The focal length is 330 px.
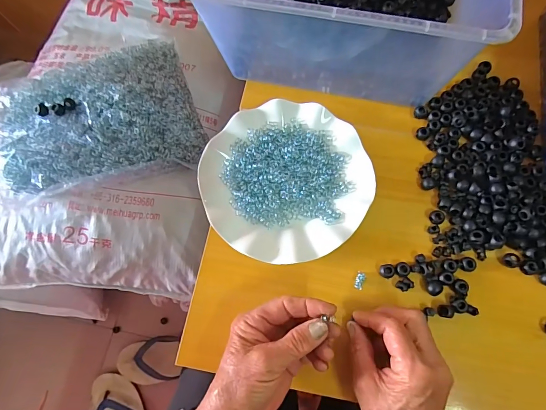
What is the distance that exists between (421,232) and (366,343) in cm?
13.7

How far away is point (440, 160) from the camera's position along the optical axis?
1.213 feet

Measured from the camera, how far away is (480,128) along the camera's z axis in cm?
37.7

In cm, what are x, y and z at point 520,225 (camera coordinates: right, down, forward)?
(25.9, 2.1, 33.6)

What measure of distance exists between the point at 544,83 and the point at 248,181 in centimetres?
37.6

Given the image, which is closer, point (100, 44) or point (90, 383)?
point (100, 44)

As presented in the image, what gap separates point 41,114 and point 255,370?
0.417 m

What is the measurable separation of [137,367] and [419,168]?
0.770 metres

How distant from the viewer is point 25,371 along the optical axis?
0.824 metres

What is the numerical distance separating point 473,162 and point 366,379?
0.262 metres

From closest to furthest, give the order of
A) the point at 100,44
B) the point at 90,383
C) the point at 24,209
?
the point at 24,209
the point at 100,44
the point at 90,383

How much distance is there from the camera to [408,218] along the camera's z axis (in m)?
0.368

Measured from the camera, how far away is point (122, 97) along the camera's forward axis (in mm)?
449

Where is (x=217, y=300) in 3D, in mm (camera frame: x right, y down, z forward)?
(-60, 103, 363)

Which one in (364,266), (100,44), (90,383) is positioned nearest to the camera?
(364,266)

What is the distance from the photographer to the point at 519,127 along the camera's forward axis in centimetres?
37.6

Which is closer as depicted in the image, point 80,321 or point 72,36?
point 72,36

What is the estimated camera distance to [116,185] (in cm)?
45.8

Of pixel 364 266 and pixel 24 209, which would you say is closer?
pixel 364 266

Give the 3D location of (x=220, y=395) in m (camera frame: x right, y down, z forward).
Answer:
(-0.042, 0.152, 0.269)

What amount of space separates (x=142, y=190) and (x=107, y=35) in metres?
0.291

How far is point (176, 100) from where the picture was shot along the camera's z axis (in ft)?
1.554

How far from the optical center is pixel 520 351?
0.336 metres
